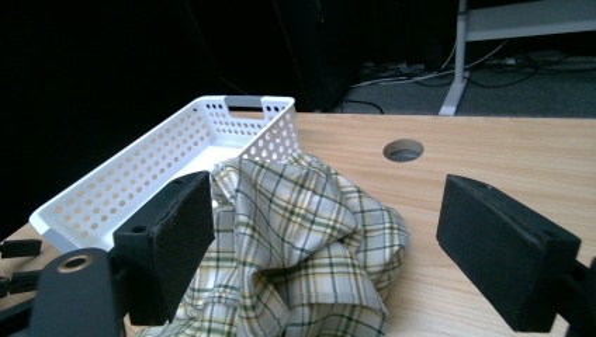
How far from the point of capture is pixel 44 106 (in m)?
1.113

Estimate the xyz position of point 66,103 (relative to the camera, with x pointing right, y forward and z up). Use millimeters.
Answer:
(-886, 1164, 250)

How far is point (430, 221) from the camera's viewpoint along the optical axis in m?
0.299

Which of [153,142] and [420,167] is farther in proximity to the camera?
[153,142]

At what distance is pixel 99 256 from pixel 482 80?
1926 millimetres

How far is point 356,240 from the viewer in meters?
0.229

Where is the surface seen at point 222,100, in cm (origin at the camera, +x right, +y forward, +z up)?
(-11.9, 48.7, 10.8)

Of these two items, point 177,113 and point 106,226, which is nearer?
point 106,226

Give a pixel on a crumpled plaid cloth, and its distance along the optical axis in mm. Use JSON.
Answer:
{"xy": [302, 238], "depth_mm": 214}

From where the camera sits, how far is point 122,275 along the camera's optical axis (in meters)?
0.062

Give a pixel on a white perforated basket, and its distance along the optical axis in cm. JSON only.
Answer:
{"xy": [139, 174], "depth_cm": 45.3}

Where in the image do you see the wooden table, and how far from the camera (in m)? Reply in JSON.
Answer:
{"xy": [491, 153], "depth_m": 0.347}

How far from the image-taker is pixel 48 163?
3.817 ft

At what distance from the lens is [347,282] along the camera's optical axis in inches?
7.97

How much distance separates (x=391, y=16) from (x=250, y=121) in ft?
5.697

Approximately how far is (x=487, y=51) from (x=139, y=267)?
80.04 inches

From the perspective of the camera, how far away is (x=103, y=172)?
1.350ft

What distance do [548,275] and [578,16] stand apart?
5.857 feet

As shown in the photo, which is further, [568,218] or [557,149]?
[557,149]

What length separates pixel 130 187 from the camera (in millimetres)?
443
